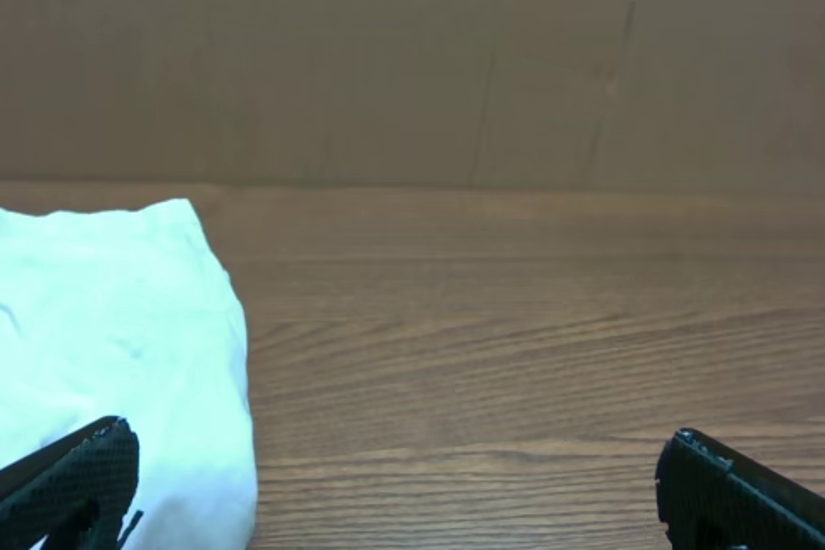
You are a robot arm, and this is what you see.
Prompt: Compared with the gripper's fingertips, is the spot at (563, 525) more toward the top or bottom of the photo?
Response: Bottom.

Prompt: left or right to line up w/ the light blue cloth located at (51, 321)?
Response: Left.

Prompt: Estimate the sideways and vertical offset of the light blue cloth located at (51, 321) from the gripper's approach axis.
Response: 166 mm to the left, 71 mm down.

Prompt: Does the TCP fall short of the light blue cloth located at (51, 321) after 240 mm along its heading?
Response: No.

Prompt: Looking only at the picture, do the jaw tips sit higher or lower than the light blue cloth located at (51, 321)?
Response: Lower.

